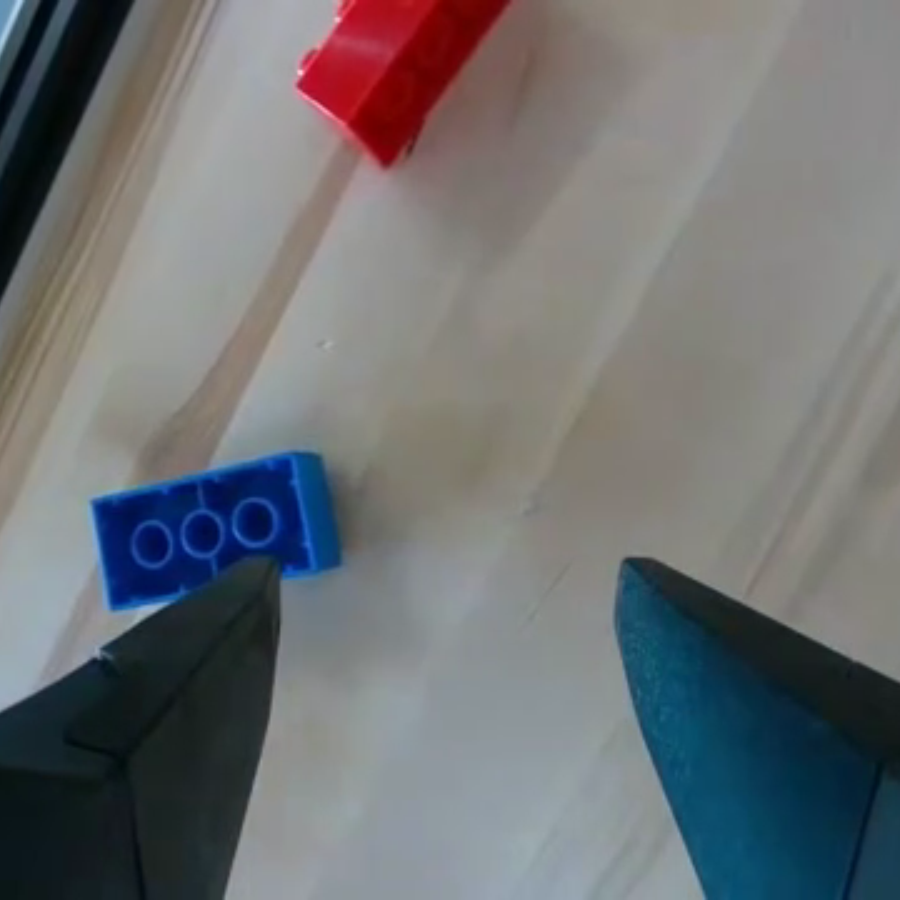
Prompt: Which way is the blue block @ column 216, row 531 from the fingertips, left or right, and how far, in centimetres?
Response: 5.8 to the left

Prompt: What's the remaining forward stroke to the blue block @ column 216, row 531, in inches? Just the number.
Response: 4.1

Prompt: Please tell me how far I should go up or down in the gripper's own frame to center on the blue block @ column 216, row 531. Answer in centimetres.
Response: 3.9 down

